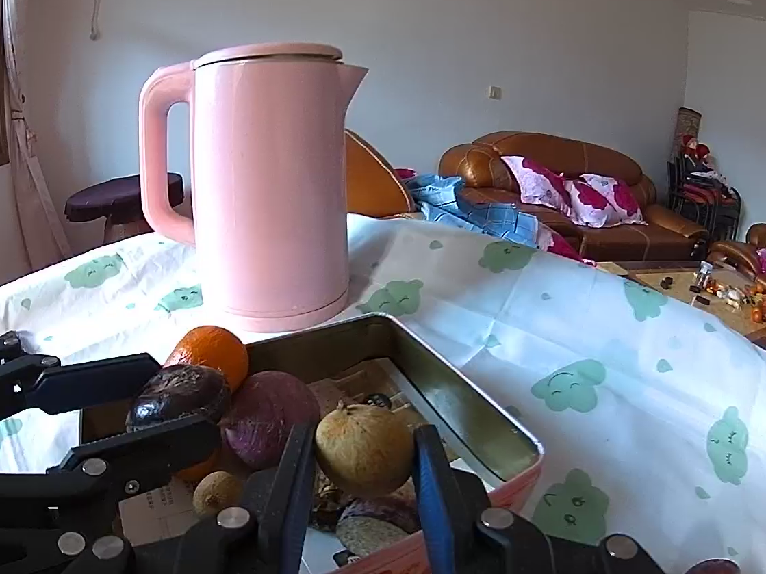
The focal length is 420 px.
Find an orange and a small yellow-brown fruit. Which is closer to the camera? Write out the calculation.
Orange: pixel (209, 344), depth: about 19.2 cm
Small yellow-brown fruit: pixel (364, 446), depth: about 10.5 cm
Comparison: 10.5 < 19.2
Answer: small yellow-brown fruit
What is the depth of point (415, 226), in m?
0.42
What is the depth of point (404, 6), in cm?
197.8
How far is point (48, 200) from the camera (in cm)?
168.1
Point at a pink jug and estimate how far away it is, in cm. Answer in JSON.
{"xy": [270, 107], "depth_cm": 26.2}
